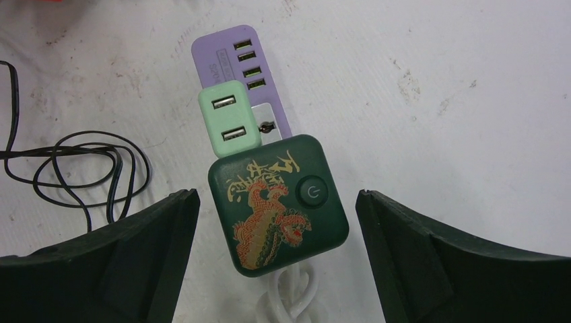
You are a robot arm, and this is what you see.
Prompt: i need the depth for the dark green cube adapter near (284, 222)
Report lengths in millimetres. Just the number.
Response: 132

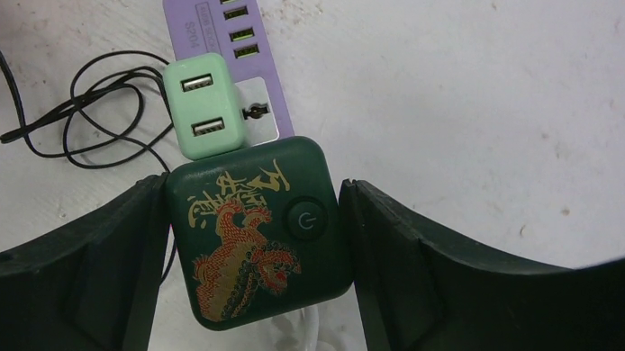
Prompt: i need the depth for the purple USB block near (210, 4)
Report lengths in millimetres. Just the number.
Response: 204

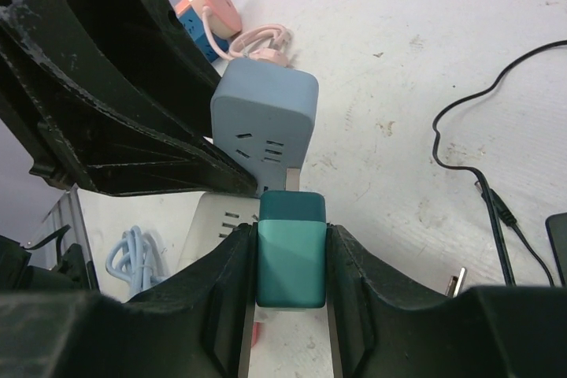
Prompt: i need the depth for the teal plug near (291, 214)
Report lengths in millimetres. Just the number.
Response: 133

